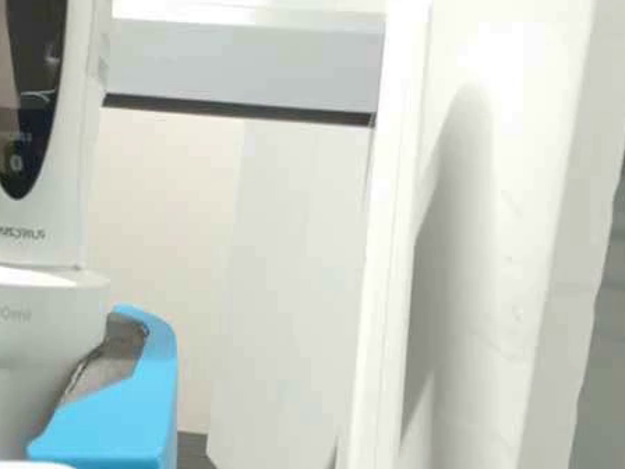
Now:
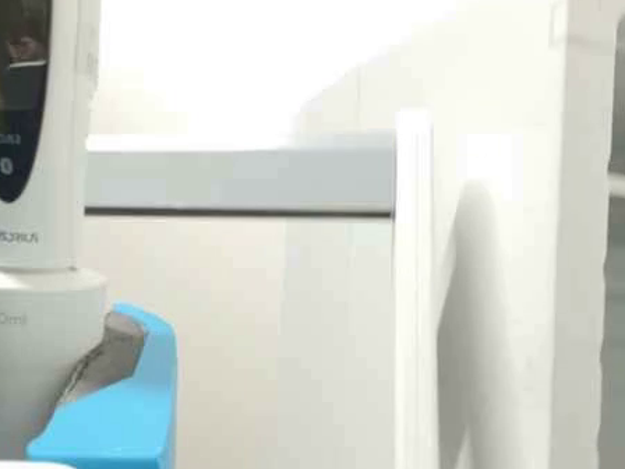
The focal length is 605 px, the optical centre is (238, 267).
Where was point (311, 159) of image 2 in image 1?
[279, 44]
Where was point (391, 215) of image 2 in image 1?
[370, 121]
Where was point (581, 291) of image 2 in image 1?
[584, 225]
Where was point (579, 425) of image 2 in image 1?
[562, 377]
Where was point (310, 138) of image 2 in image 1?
[279, 17]
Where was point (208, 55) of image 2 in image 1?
out of view
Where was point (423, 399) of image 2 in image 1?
[391, 344]
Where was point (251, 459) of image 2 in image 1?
[193, 376]
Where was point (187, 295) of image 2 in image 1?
[132, 205]
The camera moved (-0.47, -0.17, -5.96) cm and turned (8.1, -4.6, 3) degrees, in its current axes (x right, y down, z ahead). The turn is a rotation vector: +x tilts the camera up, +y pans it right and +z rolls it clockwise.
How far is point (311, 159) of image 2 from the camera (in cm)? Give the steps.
In image 1: (279, 44)
Lens distortion: small
Without the rotation = (279, 44) rotated by (-8.1, 4.6, -3) degrees = (316, 133)
Parallax in y = 133 - 159 = -26 px
Pixels from centre = 133 - 267 = -134 px
Depth = (focal length * move down - pixels from centre * move ahead) / parallax = (605 * (-0.17) - (-134) * (-5.96)) / (-26) = (-102.85 - 798.64) / (-26) = -901.49 / (-26) = 34.7 cm
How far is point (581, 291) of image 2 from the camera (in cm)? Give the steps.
In image 1: (584, 225)
Lens distortion: small
Without the rotation = (584, 225) rotated by (-8.1, 4.6, -3) degrees = (650, 290)
Parallax in x = 650 - 581 = 69 px
Pixels from centre = 650 - 238 = 412 px
Depth = (focal length * move right - pixels from centre * move ahead) / parallax = (605 * (-0.47) - 412 * (-5.96)) / 69 = (-284.35 - (-2455.52)) / 69 = 2171.17 / 69 = 31.5 cm
